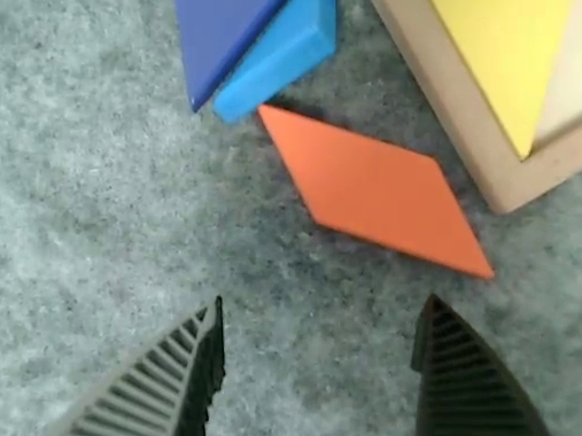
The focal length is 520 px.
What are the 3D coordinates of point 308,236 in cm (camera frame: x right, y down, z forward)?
(0.5, 0.5, 14.5)

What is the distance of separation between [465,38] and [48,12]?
0.11 metres

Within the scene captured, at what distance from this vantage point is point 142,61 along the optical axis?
5.71 inches

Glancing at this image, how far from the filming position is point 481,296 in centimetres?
14.4

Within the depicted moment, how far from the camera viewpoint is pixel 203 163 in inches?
5.72

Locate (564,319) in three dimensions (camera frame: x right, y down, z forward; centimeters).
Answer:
(7.5, 2.8, 14.4)

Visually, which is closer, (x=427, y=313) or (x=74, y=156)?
(x=427, y=313)

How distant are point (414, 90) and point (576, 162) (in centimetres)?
4.6

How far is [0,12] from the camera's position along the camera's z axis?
14.6 centimetres

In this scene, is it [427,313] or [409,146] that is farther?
[409,146]

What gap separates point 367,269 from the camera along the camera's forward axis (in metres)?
0.14

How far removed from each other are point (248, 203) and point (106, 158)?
0.04 m

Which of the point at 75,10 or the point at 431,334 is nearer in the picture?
the point at 431,334

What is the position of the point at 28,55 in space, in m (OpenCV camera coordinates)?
(-0.073, -0.045, 0.145)

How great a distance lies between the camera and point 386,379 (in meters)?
0.14

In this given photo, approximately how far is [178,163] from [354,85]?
0.174 ft

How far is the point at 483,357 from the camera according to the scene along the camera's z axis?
10.0 centimetres

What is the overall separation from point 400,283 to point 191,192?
6.4 cm

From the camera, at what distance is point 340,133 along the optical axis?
5.34 inches

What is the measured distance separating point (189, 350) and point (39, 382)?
0.222ft

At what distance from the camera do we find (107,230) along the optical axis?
14.6 centimetres
